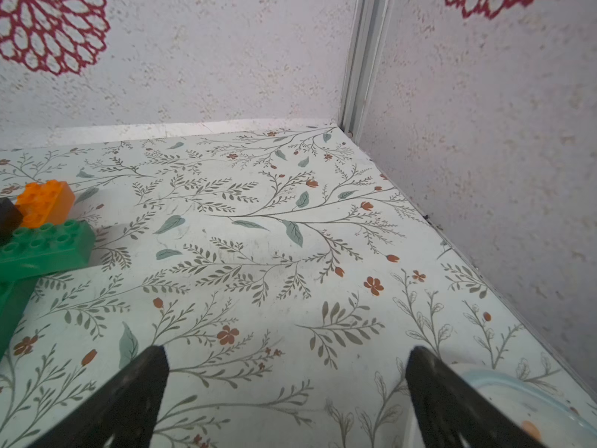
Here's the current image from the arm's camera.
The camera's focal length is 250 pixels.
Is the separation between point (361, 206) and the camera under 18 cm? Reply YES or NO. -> NO
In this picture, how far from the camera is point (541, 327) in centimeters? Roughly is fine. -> 25 cm
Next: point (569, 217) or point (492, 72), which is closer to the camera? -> point (569, 217)
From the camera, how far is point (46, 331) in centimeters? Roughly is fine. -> 18 cm
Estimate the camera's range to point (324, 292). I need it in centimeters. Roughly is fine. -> 22 cm
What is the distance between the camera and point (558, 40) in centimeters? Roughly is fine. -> 21 cm
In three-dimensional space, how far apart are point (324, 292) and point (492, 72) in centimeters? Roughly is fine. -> 27 cm
